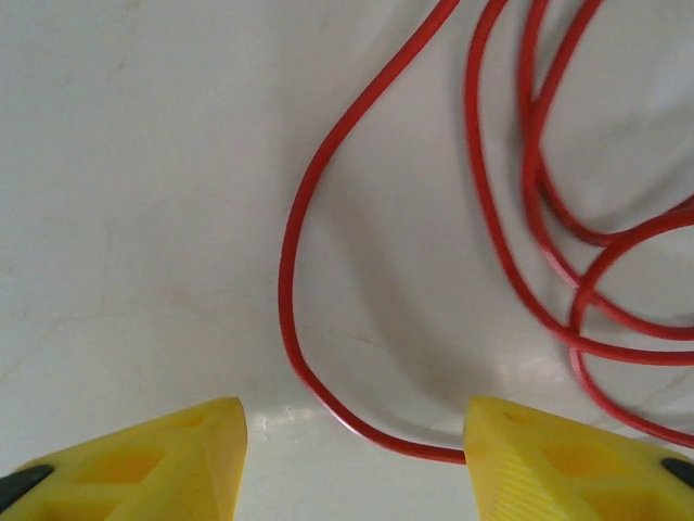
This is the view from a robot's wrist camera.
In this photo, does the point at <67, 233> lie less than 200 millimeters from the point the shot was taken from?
yes

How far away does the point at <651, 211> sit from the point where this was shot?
97 millimeters

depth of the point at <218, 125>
91 millimeters

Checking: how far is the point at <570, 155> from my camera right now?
94 millimeters

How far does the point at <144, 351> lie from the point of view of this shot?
101 millimeters

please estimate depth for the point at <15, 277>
97 millimeters

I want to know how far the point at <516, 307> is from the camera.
101 millimeters

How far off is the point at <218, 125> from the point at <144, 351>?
55 millimeters

